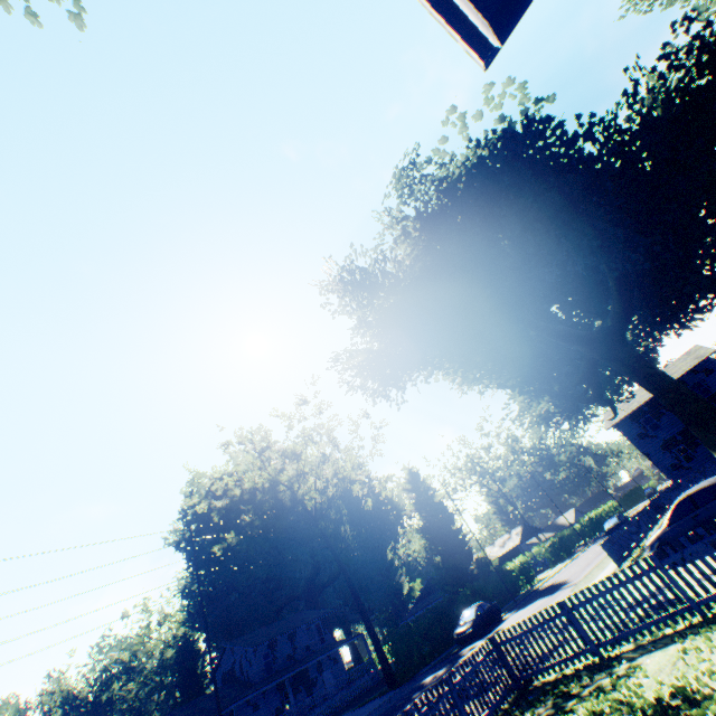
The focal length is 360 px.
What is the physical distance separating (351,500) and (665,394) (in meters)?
46.6

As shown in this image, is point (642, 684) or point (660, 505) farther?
point (660, 505)

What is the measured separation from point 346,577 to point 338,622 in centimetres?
4349

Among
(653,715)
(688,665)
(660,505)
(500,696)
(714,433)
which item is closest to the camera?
(653,715)

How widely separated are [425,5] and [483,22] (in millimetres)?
309

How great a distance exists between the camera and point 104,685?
62.0 meters

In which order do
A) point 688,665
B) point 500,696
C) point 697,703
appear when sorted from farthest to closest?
1. point 500,696
2. point 688,665
3. point 697,703

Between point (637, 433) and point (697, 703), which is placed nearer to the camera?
point (697, 703)

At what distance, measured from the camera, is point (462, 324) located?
23297 mm

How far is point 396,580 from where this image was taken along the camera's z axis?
69438 millimetres

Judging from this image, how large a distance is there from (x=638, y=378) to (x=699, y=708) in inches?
896

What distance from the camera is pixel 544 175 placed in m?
18.1

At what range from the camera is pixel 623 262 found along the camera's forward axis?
871 inches

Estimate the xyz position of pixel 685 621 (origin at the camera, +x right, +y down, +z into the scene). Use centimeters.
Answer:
(713, 574, 780)

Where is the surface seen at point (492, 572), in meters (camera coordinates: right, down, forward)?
(13.76, 21.86, 36.53)

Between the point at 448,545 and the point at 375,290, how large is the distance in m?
35.5

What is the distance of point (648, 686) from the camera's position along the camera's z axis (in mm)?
6191

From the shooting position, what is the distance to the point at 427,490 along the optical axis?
153ft

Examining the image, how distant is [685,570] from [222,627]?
64376 millimetres

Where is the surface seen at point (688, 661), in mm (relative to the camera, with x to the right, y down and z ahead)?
(5710, 5246, 6184)

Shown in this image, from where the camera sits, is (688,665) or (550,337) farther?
(550,337)

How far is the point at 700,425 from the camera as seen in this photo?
67.4ft

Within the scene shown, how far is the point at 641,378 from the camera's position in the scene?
22.7m
